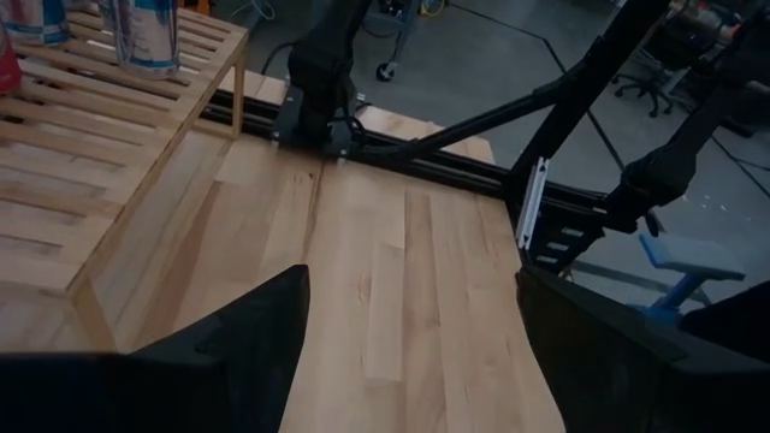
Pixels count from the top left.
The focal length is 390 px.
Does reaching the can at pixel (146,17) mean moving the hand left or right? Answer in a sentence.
Measured against the claw, the can at pixel (146,17) lies left.
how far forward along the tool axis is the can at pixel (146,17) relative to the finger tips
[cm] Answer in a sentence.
Only counting the approach direction, the can at pixel (146,17) is forward of the fingertip plane by 28.3 cm.
